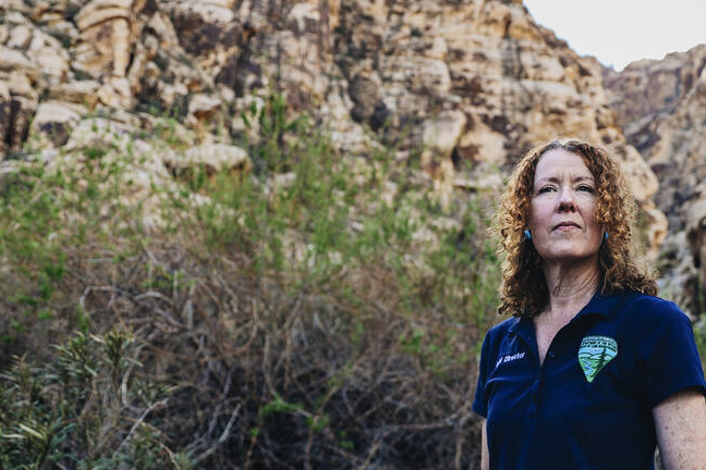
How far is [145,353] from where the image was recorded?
5176 mm

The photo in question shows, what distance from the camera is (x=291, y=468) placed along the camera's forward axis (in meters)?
5.04

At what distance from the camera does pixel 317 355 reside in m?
5.43

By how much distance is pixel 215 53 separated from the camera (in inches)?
1301

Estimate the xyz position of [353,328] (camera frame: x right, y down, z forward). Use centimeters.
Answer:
(1, 80, 572)

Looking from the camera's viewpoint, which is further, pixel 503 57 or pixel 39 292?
pixel 503 57

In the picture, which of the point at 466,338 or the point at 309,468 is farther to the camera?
the point at 466,338

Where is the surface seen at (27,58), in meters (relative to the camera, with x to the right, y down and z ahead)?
(-11.16, -6.05, 24.72)

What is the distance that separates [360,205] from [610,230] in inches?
199

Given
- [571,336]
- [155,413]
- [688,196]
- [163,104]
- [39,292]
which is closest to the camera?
[571,336]

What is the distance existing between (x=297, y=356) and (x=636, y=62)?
80417 millimetres

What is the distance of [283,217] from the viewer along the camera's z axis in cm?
588

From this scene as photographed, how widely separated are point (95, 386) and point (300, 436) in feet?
7.21

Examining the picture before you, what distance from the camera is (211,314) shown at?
17.5ft

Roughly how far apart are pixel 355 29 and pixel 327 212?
35446 mm

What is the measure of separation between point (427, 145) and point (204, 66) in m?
27.1

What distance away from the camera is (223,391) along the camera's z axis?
4.91 meters

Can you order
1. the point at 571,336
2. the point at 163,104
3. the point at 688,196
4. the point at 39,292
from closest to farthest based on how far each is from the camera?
1. the point at 571,336
2. the point at 39,292
3. the point at 163,104
4. the point at 688,196

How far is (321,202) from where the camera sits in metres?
6.07

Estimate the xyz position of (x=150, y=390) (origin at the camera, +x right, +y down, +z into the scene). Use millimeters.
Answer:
(-1111, 865, 3778)

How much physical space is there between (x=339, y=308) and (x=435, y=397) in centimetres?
113

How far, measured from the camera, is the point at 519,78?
38.4 m

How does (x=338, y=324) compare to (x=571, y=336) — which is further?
(x=338, y=324)
